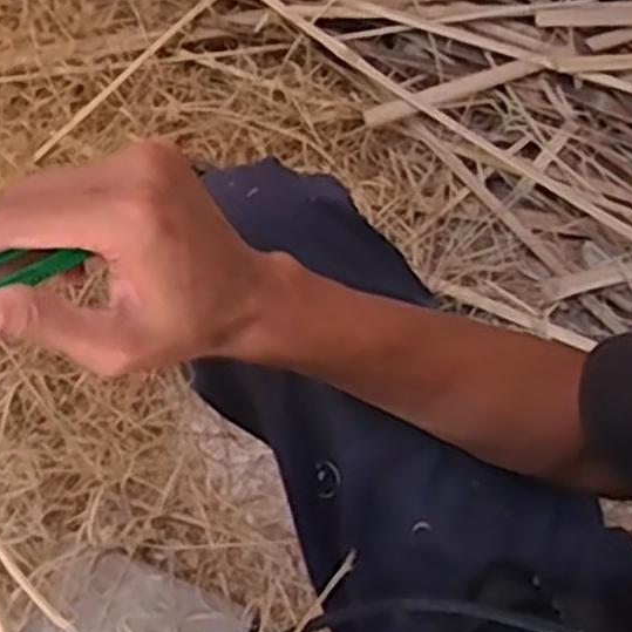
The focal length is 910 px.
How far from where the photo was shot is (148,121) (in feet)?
3.57

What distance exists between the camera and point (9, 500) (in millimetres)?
878

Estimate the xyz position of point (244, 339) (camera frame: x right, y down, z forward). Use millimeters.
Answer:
(-31, 10, 397)

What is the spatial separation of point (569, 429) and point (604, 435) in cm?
2.2

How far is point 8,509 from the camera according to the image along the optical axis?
87.8 centimetres

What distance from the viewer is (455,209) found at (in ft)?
3.63

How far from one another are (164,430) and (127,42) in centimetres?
48.3

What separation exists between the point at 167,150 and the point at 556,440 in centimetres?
26.2

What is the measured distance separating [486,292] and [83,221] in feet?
2.59

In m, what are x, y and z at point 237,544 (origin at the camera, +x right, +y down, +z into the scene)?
(-0.081, 0.233, 0.956)

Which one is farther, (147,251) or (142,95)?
(142,95)

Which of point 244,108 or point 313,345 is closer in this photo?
point 313,345

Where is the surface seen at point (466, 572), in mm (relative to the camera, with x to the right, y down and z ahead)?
(87, 148, 552)

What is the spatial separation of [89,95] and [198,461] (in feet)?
1.53

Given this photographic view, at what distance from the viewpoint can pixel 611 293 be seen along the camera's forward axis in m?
1.07

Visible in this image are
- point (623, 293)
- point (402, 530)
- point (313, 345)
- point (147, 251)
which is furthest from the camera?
point (623, 293)

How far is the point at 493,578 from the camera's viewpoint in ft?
1.45

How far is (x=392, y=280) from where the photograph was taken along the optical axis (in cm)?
55.8

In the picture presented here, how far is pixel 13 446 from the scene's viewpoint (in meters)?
0.88

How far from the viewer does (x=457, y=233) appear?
110.1 centimetres

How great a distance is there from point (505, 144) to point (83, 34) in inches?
21.85

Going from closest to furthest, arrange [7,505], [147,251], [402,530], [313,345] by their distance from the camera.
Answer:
1. [147,251]
2. [313,345]
3. [402,530]
4. [7,505]

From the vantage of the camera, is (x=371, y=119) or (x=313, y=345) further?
(x=371, y=119)
